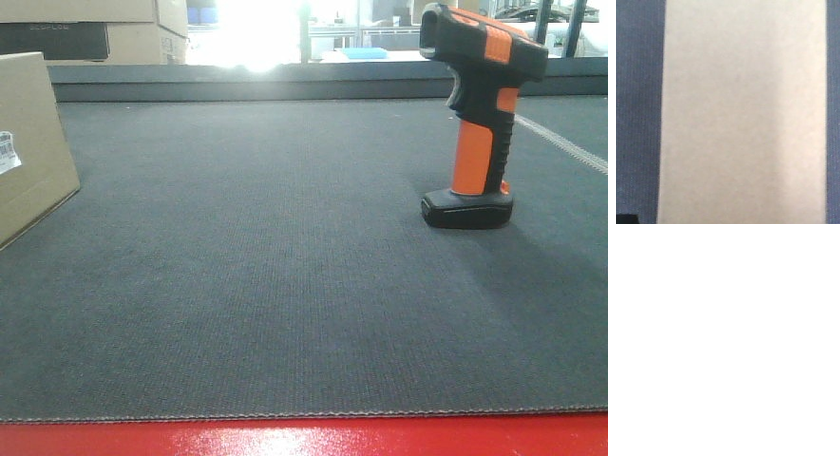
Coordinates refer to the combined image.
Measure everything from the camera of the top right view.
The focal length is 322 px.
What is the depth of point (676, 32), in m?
0.110
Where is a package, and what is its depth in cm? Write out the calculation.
Position in the image: (742, 156)
Edge pixels: (661, 155), (825, 155)
Size in pixels = 825 - 661 = 164 px
Real size ≈ 5.5 cm
Depth = focal length * real size / size in pixels = 322 * 5.5 / 164 = 10.8 cm
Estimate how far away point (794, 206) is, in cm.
10.5
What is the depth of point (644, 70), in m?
0.251
